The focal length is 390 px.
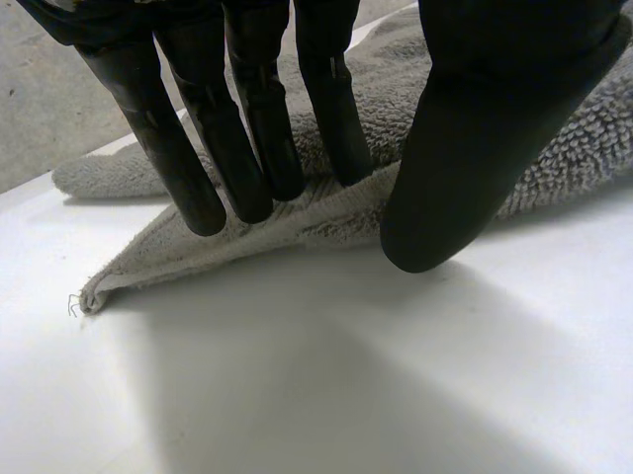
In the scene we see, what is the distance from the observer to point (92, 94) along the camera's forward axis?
525 millimetres

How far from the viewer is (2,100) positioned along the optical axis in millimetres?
473

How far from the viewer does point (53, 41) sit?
1.597 ft

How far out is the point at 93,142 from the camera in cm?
54.0

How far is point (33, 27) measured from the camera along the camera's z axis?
47.2cm

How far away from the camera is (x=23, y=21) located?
465 mm

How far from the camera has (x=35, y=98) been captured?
49.0 cm
